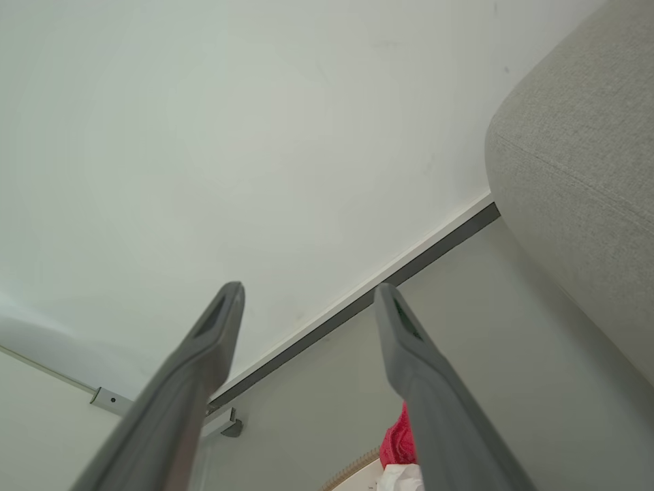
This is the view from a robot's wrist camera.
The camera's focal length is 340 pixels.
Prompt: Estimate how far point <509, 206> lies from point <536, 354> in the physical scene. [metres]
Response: 0.266 m

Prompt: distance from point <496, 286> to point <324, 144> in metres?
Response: 0.428 m

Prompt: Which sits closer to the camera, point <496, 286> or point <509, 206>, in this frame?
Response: point <509, 206>

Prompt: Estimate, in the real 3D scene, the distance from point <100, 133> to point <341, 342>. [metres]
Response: 0.701 m

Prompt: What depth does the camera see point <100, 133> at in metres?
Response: 0.620 m

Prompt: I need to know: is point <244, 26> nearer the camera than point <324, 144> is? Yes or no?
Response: yes

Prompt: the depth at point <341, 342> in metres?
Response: 0.860 m

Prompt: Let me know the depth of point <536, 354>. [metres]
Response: 0.515 m

